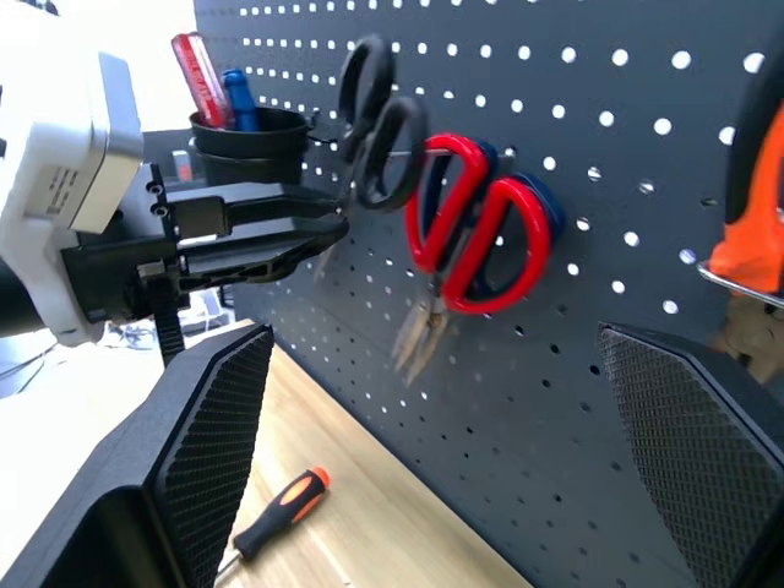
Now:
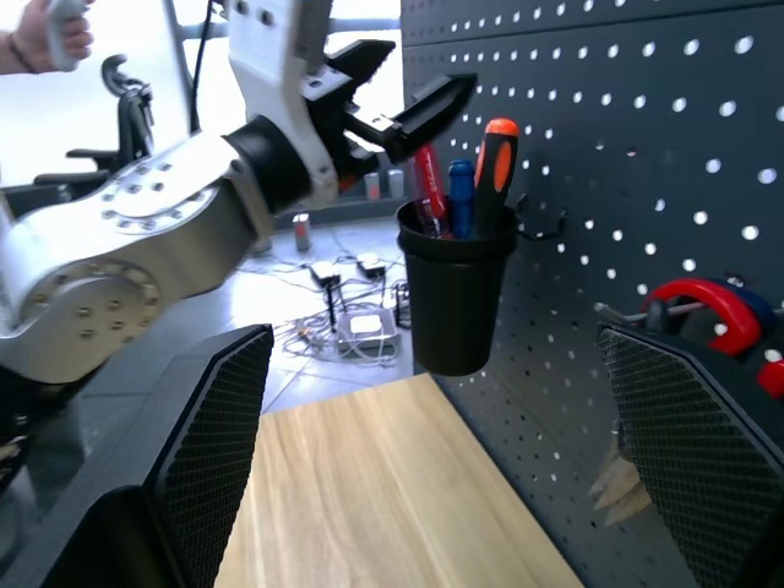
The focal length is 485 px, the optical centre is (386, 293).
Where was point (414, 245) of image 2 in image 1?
[209, 143]
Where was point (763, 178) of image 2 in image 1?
[484, 52]
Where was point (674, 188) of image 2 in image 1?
[429, 73]
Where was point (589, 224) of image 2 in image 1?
hidden
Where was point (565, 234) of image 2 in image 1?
hidden
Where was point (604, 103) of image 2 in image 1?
[372, 7]
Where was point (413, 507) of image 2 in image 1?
hidden
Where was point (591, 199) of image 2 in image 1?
hidden
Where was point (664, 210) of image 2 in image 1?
[424, 95]
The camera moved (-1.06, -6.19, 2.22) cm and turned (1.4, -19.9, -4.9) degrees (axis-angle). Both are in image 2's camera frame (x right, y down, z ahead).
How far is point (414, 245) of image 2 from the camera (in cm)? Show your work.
Same point in image 1: (209, 143)
Lens distortion: small
Corrected for the turn = (209, 143) rotated by (-1.4, 19.9, 4.9) degrees = (397, 157)
Shift in y = 157 - 245 = -88 px
Pixels from centre = 157 - 293 = -136 px
Depth = (focal length × move down - pixels from centre × move ahead) / shift = (485 × (-6.19) - (-136) × 2.22) / (-88) = (-3002.15 - (-301.92)) / (-88) = -2700.23 / (-88) = 30.7 cm
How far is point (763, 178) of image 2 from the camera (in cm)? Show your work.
Same point in image 1: (484, 52)
Lens distortion: small
Corrected for the turn = (484, 52) rotated by (-1.4, 19.9, 4.9) degrees = (703, 49)
Shift in y = 49 - 178 = -129 px
Pixels from centre = 49 - 293 = -244 px
Depth = (focal length × move down - pixels from centre × move ahead) / shift = (485 × (-6.19) - (-244) × 2.22) / (-129) = (-3002.15 - (-541.68)) / (-129) = -2460.47 / (-129) = 19.1 cm
